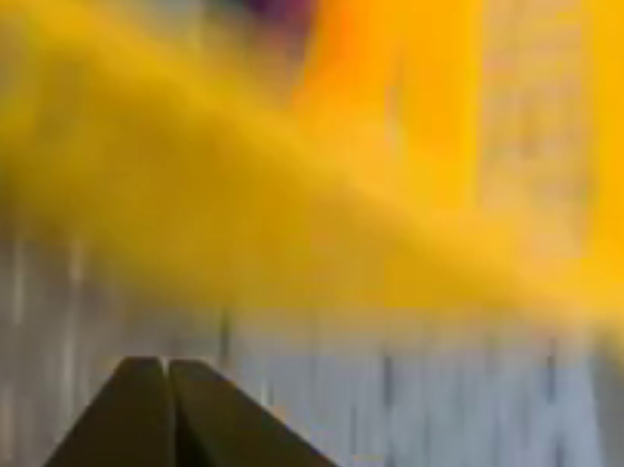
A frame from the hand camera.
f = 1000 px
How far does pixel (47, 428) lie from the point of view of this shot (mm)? about 260 mm
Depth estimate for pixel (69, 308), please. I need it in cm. about 27.4 cm
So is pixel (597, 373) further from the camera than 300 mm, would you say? yes
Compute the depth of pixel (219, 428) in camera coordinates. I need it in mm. about 88 mm
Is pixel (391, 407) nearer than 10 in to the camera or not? no
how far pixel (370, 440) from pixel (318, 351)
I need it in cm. about 3.5 cm
